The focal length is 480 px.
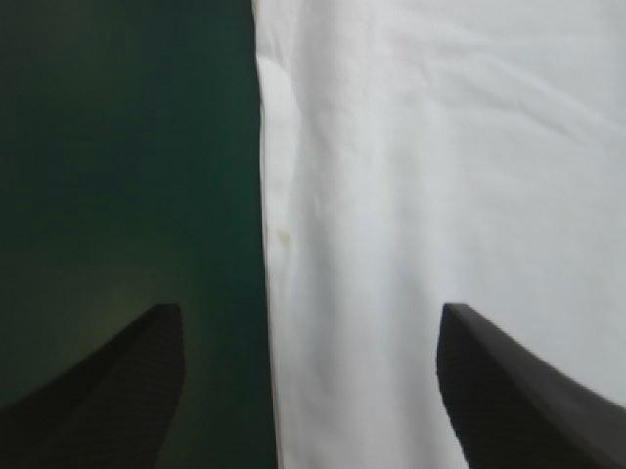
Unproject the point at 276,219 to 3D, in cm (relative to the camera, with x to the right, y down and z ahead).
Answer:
(-1.3, 0.3, 18.8)

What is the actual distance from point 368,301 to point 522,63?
0.365 feet

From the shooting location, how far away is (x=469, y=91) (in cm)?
19.1

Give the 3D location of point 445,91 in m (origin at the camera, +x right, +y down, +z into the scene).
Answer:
(0.053, -0.047, 0.191)

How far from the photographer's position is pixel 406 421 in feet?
0.594

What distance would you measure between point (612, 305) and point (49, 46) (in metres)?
0.241

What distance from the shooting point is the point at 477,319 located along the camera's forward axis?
106 mm

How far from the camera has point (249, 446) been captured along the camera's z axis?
18.1 cm

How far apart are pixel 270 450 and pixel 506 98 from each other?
162 mm

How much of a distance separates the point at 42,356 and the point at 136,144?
0.291 feet

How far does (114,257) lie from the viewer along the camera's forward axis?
0.189m

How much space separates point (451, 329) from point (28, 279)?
16.1 cm

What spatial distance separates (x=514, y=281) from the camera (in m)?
0.184

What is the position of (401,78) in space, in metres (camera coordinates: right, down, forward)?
(0.036, -0.052, 0.191)

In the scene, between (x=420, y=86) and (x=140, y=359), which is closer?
(x=140, y=359)

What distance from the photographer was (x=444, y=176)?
0.188 m

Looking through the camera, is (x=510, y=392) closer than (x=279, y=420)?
Yes

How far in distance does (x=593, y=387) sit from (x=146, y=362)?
6.51 inches

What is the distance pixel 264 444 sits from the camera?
0.595 ft

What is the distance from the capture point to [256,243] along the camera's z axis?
0.188 meters

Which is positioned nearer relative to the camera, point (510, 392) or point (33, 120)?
point (510, 392)
